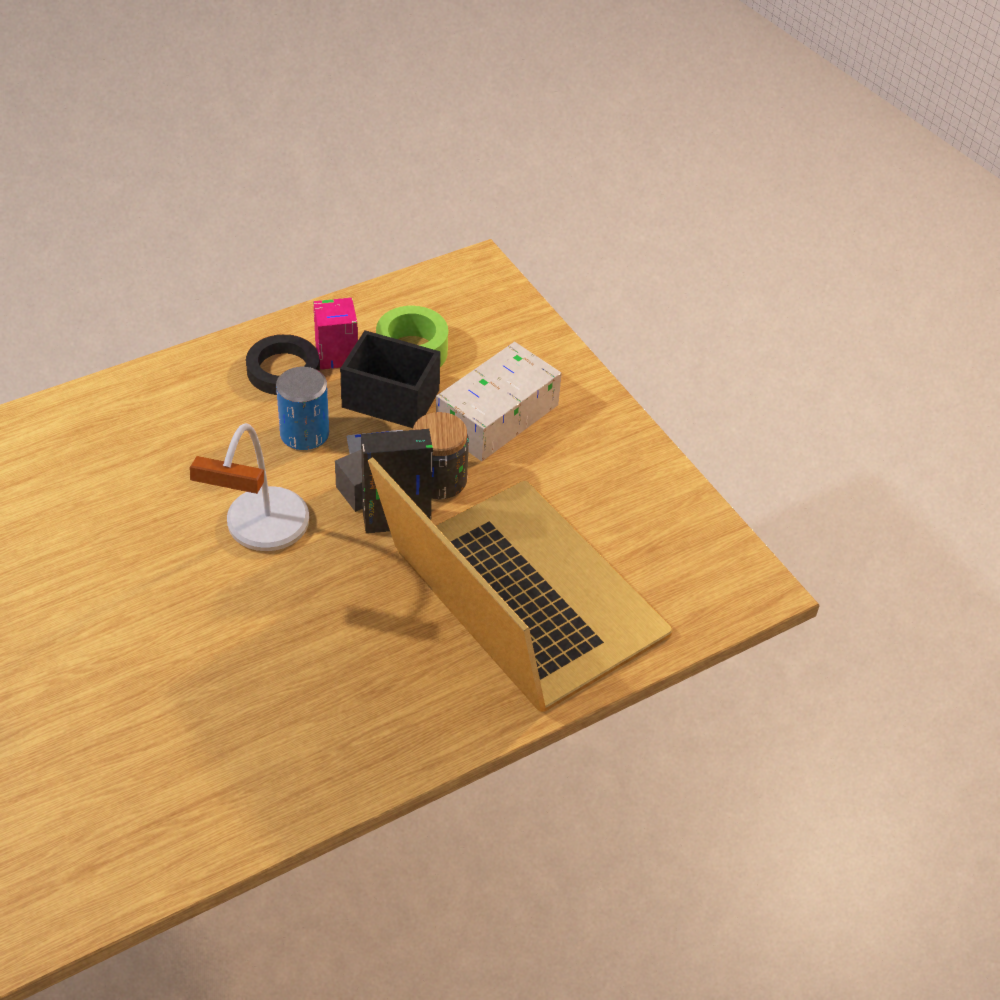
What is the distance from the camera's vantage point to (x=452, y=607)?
2.16 meters

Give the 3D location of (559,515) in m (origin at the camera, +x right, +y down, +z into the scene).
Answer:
(0.086, 0.022, 2.297)

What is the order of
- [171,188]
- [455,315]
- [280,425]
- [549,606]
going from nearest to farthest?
[549,606]
[280,425]
[455,315]
[171,188]

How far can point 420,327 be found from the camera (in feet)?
8.34

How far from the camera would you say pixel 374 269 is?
4.07 meters

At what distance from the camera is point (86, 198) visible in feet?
13.79

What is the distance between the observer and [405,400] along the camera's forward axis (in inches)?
93.64

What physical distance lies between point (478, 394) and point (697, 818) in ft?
3.58

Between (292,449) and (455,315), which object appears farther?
(455,315)

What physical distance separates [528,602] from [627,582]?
0.14 metres

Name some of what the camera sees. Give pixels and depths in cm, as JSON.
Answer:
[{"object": "box", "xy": [402, 466], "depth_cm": 217.9}]

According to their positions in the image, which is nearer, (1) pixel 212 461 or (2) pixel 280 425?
(1) pixel 212 461

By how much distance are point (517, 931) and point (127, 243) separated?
213.9 cm

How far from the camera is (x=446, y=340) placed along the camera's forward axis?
2.49 meters

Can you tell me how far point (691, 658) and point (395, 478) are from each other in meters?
0.47

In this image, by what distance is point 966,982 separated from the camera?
2832 millimetres

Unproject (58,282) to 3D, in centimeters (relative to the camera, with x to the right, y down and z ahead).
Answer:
(-110.7, -54.6, 397.4)

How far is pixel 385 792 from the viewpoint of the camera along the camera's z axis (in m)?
1.99
